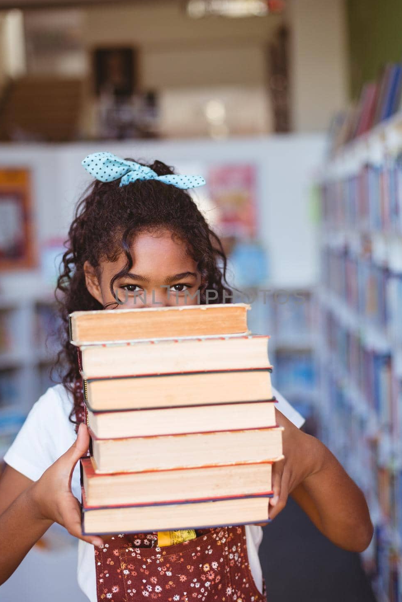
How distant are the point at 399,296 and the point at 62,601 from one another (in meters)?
1.48

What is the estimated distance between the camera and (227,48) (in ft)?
33.0

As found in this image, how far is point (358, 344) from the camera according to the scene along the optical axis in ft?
10.7

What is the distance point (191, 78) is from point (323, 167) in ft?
19.3

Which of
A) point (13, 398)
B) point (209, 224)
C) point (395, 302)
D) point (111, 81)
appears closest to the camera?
point (209, 224)

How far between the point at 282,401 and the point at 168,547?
1.09 ft

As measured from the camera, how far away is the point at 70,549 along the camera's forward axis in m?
2.74

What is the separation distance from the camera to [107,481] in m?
0.81

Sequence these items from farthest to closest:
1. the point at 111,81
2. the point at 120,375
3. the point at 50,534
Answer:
the point at 111,81
the point at 50,534
the point at 120,375

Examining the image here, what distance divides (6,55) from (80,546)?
10826mm

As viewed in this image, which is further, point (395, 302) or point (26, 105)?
point (26, 105)

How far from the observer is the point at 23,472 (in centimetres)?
115

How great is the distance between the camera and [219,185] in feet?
17.9

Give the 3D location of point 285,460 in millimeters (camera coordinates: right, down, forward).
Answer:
(115, 216, 927)

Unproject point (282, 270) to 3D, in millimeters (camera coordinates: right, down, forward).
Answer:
(652, -244, 5499)

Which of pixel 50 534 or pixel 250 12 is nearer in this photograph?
pixel 50 534

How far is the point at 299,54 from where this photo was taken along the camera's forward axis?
538cm

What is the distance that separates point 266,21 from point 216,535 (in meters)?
9.88

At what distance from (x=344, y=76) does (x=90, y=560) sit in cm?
488

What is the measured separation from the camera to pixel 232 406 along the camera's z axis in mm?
831

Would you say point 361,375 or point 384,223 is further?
point 361,375

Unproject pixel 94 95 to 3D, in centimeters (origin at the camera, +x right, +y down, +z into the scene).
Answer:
(-160, -309, 1030)

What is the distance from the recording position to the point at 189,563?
110 centimetres
